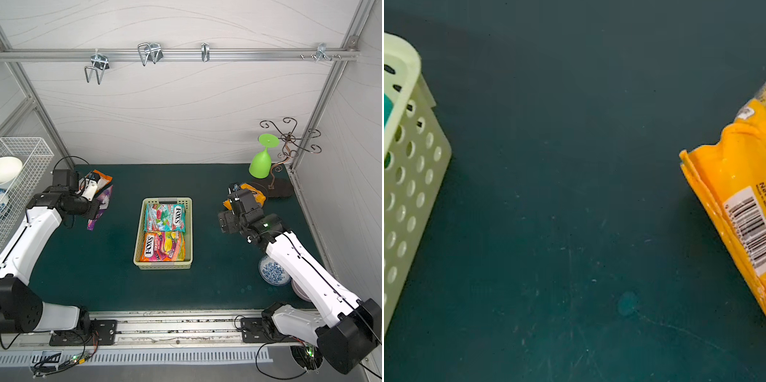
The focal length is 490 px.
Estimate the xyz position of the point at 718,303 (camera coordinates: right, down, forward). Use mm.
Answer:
(98, 70, 313)

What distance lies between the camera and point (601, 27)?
0.412 m

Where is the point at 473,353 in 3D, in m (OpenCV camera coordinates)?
(-0.058, 0.094, 0.311)

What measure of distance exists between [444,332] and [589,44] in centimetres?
22.5

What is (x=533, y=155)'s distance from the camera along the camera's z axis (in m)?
0.366

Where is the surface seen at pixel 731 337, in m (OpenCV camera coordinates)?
(0.104, 0.090, 0.303)

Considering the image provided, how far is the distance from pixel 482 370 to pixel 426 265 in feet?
0.239

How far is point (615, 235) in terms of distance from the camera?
13.28 inches

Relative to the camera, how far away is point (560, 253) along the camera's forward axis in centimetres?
33.5

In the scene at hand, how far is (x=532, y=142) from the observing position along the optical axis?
1.216ft

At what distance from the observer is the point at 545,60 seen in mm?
400

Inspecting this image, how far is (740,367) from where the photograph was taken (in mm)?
294

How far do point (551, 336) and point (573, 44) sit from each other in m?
0.212

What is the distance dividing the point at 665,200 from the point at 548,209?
81 mm

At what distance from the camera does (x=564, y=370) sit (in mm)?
303

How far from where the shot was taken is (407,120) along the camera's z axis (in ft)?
0.965

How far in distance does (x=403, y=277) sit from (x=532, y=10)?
0.217m
